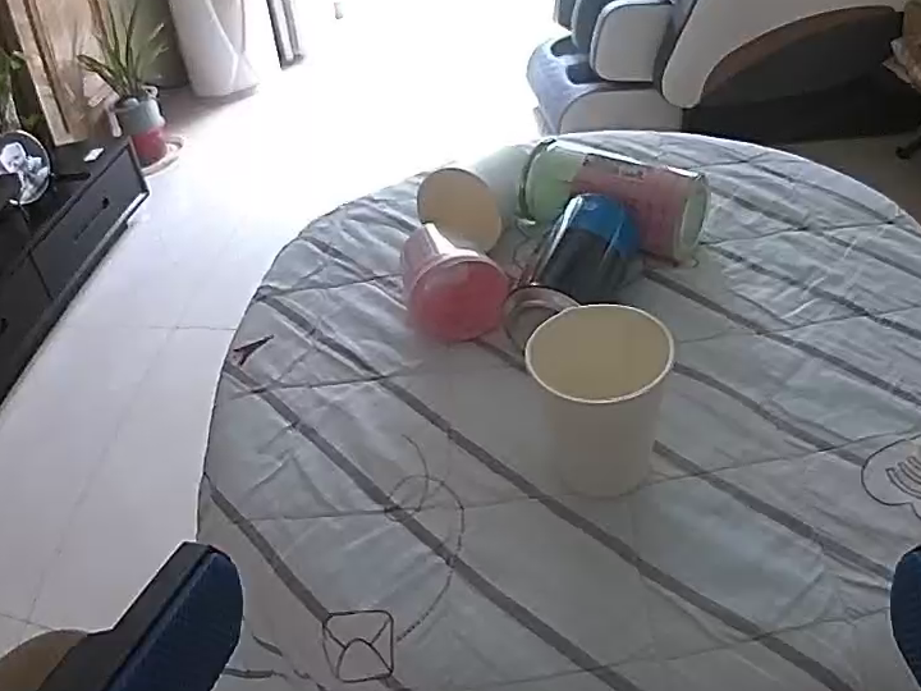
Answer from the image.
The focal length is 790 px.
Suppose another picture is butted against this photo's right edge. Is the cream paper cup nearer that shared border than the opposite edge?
yes
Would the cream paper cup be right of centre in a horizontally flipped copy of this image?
no
